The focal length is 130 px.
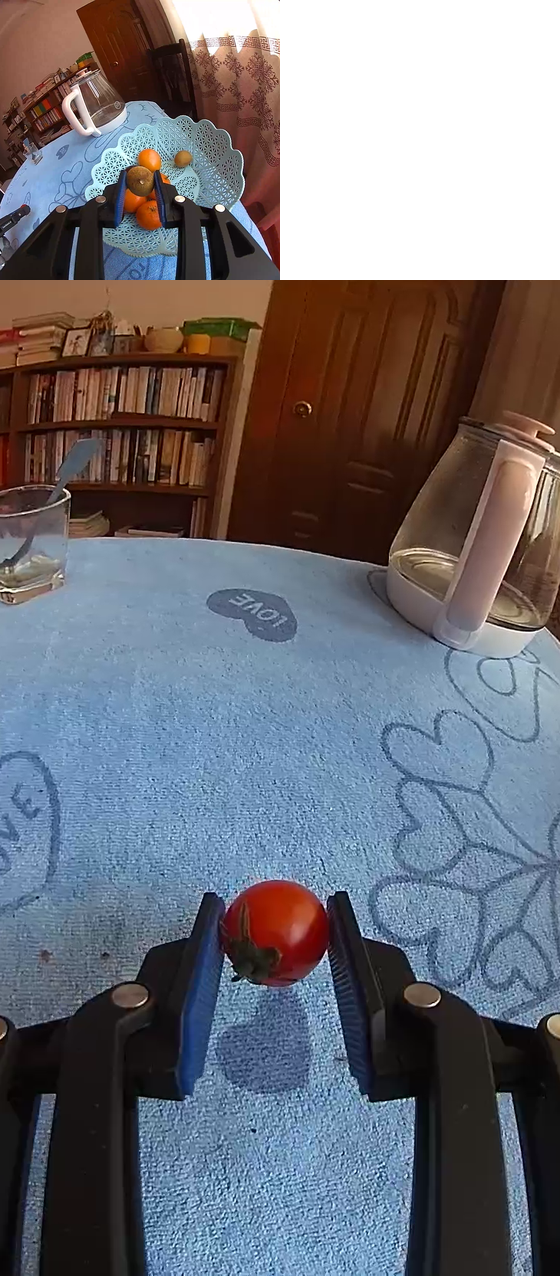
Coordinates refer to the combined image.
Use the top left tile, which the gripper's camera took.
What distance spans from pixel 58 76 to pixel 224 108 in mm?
2060

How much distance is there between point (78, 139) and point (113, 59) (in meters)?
1.639

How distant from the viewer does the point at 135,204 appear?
6.27 inches

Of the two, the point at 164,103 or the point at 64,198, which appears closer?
the point at 64,198

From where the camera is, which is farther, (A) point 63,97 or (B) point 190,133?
(A) point 63,97

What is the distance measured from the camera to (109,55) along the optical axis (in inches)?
61.74

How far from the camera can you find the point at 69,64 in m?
1.517

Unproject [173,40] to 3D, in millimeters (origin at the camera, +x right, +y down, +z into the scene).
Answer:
(361, -1072, 1103)

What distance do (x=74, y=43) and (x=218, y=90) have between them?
1940 millimetres

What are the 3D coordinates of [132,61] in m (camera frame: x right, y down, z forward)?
(-0.104, -1.114, 1.650)

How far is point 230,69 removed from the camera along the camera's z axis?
1.674ft

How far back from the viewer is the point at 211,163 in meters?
0.172

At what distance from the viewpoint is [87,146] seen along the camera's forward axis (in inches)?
14.82

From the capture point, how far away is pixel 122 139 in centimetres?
24.2

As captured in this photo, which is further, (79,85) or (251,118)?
(251,118)

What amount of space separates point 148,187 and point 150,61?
128.2cm

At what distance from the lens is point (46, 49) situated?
131.8 centimetres

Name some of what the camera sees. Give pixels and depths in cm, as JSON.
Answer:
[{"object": "oranges", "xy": [149, 159], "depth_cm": 20.5}, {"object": "basket", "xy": [216, 150], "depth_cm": 16.7}, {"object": "brownish round fruit", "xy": [140, 181], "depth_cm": 10.7}]
